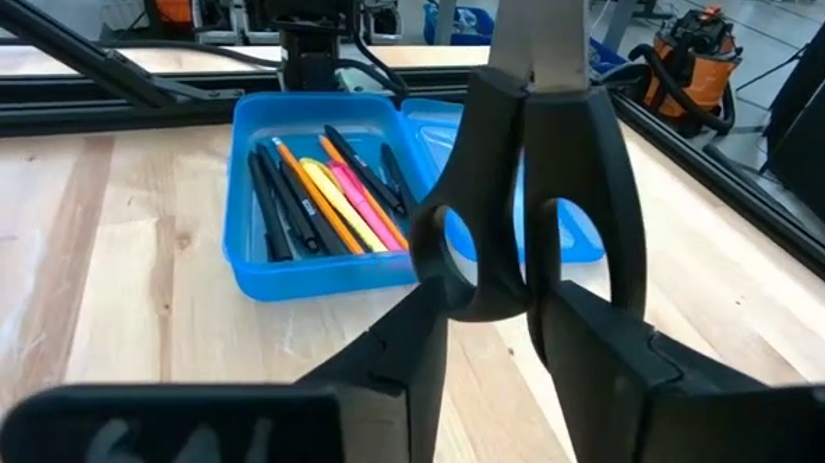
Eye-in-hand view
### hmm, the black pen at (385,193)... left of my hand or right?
left

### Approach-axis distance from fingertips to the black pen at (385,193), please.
about 25.3 cm

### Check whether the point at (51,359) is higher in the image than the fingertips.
no

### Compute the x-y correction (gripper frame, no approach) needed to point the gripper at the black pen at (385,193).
left: 6.2 cm, down: 5.7 cm

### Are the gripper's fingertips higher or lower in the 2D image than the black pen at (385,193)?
lower

